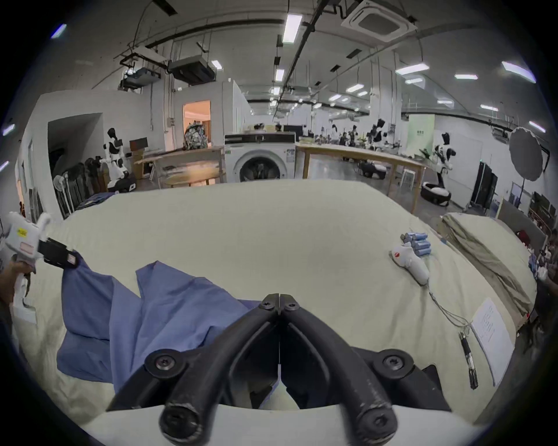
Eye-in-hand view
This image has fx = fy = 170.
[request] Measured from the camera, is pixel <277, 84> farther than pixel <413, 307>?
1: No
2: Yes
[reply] 2
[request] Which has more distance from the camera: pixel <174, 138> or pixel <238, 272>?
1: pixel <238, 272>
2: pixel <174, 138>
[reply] 2
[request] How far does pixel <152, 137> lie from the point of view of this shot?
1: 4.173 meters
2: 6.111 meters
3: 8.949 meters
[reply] 1
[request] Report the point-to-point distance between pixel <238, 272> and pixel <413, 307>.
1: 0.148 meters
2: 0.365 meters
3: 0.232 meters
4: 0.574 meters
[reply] 2
